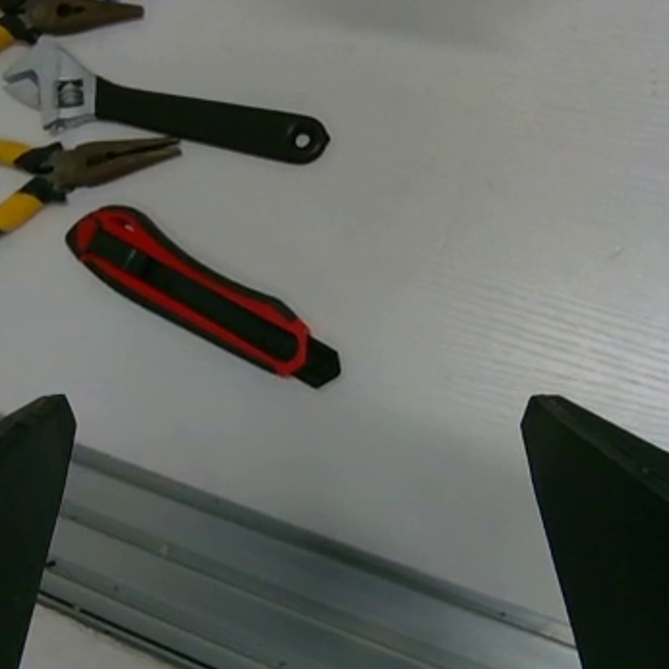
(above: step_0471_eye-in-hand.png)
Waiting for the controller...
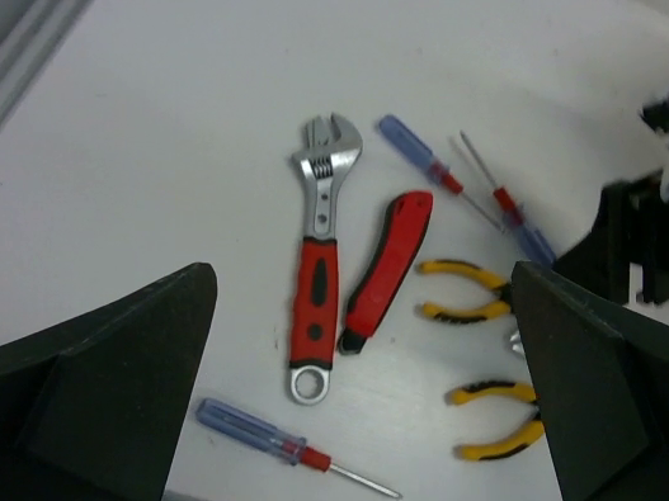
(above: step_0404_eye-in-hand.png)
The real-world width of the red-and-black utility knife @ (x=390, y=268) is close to 1 in.
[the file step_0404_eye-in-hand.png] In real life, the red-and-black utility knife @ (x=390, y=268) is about 6 in long.
